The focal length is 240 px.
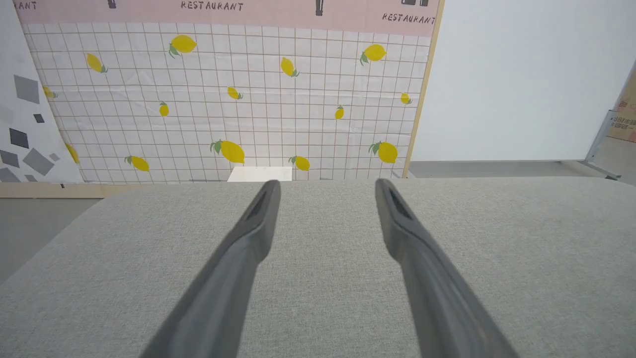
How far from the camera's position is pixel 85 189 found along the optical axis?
85.7cm

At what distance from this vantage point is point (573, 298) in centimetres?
22.0

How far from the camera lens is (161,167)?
843 mm

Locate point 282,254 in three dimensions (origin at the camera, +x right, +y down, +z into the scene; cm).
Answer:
(-3.5, 8.7, 25.5)

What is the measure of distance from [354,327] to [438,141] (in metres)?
1.047

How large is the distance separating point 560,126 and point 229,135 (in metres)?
1.449

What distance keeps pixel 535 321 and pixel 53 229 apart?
45.76 inches

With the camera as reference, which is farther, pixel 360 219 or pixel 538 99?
pixel 538 99

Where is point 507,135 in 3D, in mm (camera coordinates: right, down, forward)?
(869, -160, 1081)

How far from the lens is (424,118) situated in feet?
3.302

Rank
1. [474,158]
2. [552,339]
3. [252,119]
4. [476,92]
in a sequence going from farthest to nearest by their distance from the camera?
1. [474,158]
2. [476,92]
3. [252,119]
4. [552,339]

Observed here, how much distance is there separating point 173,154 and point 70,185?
413 mm

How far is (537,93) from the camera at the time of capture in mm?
998

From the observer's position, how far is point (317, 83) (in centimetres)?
75.2

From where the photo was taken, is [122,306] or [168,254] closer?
[122,306]

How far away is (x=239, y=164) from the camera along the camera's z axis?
0.861 meters

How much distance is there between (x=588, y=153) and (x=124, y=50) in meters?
1.999

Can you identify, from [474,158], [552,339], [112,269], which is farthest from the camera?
[474,158]

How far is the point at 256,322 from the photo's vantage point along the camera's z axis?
0.632 feet

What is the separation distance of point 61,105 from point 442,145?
4.582 feet

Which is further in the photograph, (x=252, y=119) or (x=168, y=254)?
(x=252, y=119)

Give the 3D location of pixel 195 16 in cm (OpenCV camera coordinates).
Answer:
(-32.4, -41.5, 64.4)

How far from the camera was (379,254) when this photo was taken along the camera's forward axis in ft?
0.839
